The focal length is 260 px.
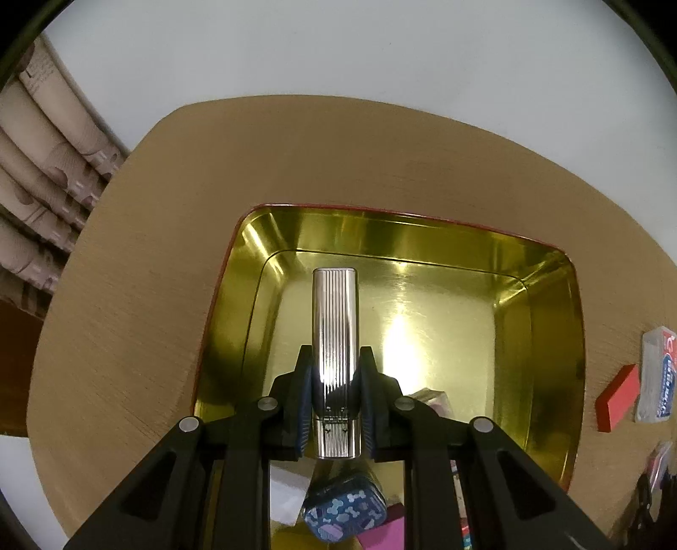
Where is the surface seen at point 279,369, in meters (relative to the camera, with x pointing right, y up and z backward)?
(-0.032, -0.047, -0.142)

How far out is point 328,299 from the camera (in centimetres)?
10.8

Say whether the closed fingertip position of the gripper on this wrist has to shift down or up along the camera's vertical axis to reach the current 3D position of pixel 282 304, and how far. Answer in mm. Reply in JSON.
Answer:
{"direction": "up", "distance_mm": 24}

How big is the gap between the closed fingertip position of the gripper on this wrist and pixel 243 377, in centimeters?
5.4

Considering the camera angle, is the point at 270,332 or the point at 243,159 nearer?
the point at 270,332

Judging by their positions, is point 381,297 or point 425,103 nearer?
point 381,297

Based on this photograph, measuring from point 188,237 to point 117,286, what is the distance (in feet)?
0.287

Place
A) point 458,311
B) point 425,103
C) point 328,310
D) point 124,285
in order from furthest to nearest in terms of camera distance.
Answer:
point 425,103, point 124,285, point 458,311, point 328,310

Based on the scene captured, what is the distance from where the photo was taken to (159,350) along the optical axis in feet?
0.500

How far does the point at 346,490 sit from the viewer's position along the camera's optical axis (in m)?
0.096

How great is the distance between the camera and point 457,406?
13.0 cm

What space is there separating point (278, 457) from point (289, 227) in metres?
0.109

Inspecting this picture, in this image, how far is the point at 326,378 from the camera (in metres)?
0.101

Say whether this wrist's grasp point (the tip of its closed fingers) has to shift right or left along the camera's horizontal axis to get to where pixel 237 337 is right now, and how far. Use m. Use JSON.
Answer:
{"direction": "left", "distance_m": 0.052}

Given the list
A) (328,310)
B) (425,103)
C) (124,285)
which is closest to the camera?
(328,310)

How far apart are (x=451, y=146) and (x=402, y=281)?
5.88 inches

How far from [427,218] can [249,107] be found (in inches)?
10.27

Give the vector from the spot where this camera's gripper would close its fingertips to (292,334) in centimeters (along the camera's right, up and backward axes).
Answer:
(-2.5, 0.7, -1.8)

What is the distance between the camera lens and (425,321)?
5.80 inches

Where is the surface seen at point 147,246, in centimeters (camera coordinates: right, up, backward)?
(-16.5, 3.5, -18.5)

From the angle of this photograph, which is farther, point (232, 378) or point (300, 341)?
point (300, 341)

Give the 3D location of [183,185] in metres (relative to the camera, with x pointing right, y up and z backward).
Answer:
(-0.145, 0.095, -0.205)

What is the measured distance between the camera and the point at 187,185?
20.4cm

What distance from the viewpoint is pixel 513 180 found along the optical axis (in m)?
0.184

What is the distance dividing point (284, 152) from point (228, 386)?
19.1 cm

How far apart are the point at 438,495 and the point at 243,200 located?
0.210 m

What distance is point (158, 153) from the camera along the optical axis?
0.762ft
